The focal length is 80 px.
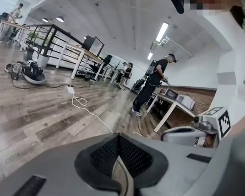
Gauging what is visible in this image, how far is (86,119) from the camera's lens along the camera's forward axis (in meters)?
0.79

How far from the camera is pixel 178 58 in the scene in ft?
11.07

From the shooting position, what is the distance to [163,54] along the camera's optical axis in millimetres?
4077

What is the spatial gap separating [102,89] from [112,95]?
0.35 metres

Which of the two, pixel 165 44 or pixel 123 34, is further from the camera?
pixel 123 34

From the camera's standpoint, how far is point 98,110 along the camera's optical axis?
1.12 meters

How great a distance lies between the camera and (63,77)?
1350 mm

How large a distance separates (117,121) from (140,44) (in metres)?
5.51

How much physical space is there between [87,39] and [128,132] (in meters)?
2.53

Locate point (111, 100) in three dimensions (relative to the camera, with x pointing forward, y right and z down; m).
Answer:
(1.818, -0.262, 0.063)

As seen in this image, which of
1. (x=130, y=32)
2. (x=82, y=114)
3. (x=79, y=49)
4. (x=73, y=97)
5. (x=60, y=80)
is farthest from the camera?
(x=130, y=32)

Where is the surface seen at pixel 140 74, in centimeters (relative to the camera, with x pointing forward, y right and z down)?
(582.8, 148.5, -184.7)

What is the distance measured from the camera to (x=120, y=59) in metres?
5.72

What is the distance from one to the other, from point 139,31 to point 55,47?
4.12 meters

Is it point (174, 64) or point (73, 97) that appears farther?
point (174, 64)

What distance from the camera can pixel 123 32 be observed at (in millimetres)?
3972

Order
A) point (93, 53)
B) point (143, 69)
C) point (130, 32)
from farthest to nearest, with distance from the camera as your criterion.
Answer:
1. point (143, 69)
2. point (130, 32)
3. point (93, 53)

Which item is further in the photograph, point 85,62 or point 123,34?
point 123,34

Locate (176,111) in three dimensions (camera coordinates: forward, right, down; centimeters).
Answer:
(217.4, 175.1, 45.5)

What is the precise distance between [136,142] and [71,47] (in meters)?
2.32

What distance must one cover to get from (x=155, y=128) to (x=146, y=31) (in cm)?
450.5

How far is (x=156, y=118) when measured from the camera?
2.46 meters

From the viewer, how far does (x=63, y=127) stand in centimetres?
52.5
